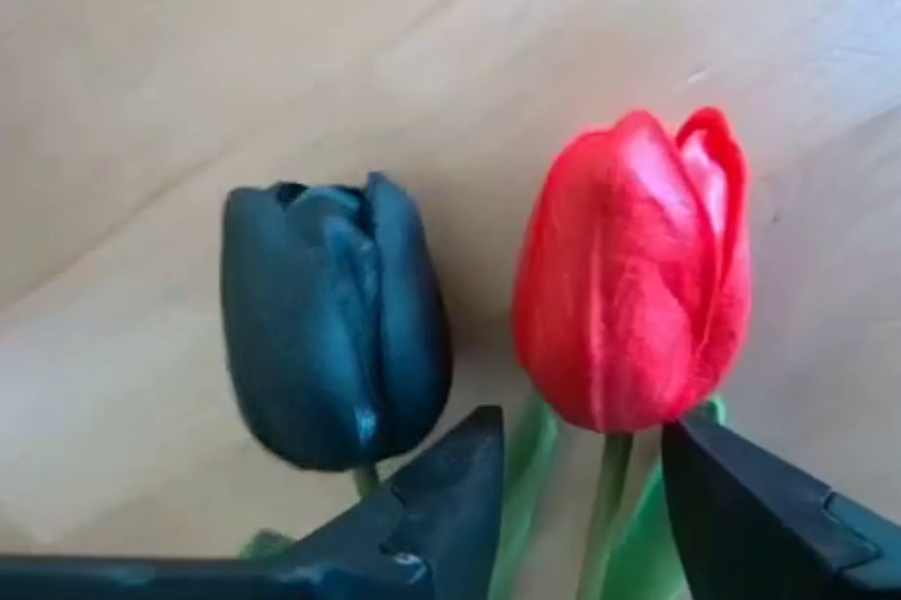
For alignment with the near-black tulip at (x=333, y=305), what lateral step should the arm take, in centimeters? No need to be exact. left: 3
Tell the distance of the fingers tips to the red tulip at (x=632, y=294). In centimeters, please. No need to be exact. 4
